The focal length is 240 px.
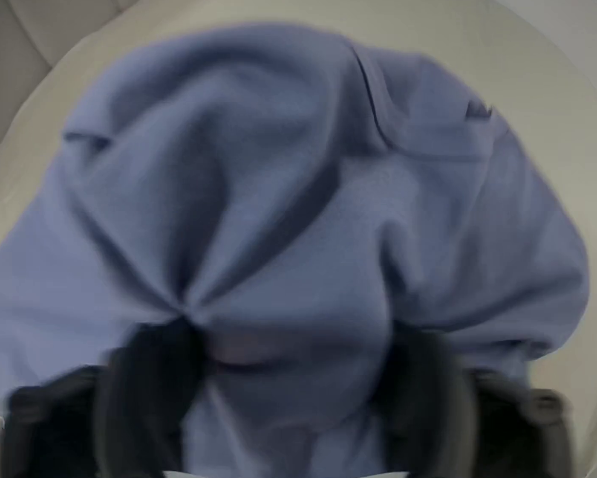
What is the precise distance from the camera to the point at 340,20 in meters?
0.159

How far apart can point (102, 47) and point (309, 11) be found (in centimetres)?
26.5

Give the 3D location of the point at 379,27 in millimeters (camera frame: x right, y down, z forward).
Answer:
(80, -194, 159)

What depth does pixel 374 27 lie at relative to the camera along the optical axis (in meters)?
0.158

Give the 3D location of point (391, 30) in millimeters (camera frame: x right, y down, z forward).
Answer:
(91, -190, 158)

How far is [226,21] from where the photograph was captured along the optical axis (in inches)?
6.33

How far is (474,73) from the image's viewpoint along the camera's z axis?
147 mm

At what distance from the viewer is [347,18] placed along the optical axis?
16.1 cm

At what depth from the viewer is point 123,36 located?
170 mm

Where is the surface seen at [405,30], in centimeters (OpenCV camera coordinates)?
(10.8, -19.7, 16.0)

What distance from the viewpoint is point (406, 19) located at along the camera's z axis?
0.168 metres

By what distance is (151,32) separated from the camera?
6.48 inches

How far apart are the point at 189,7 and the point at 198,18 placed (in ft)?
0.180

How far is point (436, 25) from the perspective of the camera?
0.559ft
